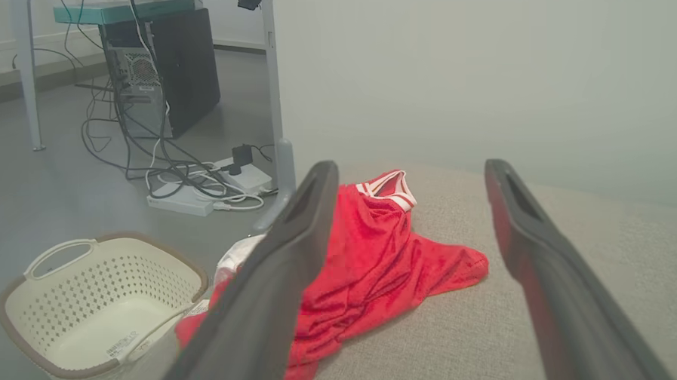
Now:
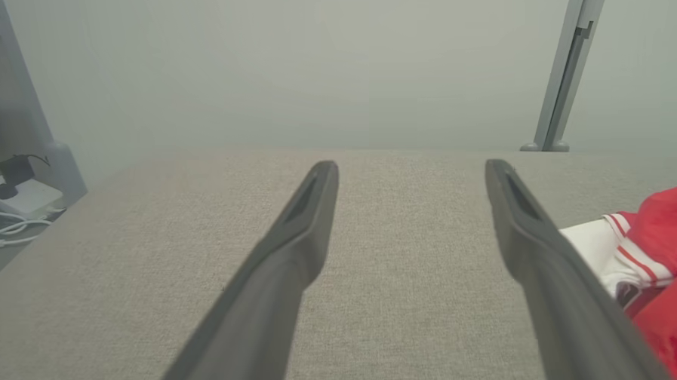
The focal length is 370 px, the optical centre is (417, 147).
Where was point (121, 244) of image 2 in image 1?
hidden
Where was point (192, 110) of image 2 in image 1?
[384, 129]
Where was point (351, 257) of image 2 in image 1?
hidden
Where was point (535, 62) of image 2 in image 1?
out of view
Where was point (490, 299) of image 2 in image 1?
[660, 328]
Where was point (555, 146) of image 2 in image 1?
out of view
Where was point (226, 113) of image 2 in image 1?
[409, 135]
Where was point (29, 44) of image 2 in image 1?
[285, 67]
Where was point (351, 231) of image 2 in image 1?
hidden
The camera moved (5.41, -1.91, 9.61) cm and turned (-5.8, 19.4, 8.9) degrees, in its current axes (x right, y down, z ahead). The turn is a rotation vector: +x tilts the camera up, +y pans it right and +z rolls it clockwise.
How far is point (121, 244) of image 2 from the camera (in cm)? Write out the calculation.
In image 1: hidden, so can't triangulate
Depth ~ 30.2 cm
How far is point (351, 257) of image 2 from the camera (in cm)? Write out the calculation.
In image 1: hidden, so can't triangulate
Depth ~ 29.9 cm
